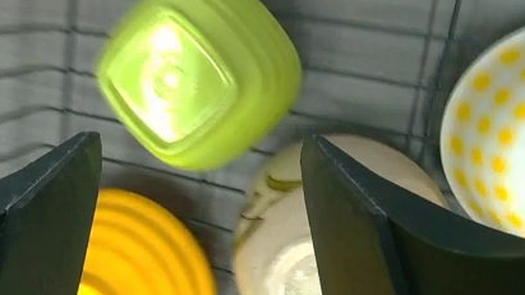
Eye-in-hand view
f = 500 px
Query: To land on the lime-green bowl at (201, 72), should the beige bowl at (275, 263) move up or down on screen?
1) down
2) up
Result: 2)
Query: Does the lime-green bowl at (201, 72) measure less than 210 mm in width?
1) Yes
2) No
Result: 1)
